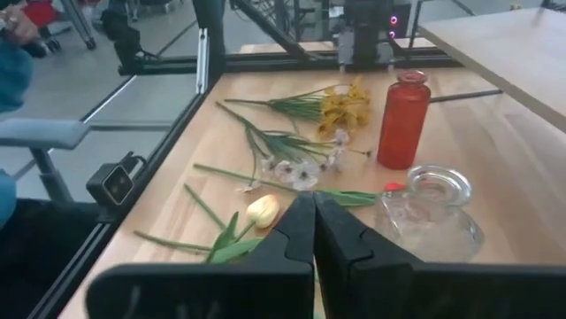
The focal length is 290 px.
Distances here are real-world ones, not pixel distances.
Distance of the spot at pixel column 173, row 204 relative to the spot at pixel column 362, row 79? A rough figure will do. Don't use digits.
forty-six centimetres
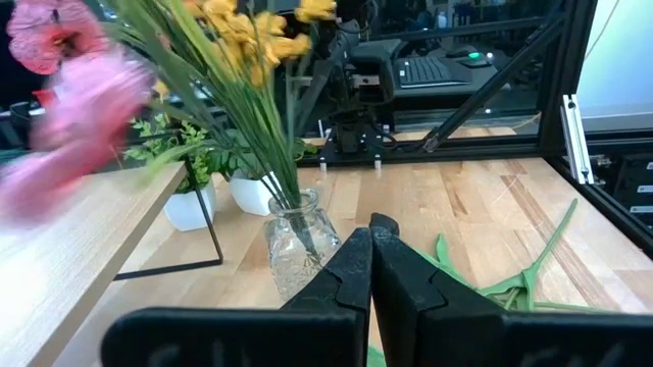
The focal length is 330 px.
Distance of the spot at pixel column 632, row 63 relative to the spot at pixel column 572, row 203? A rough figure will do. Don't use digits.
three hundred sixteen centimetres
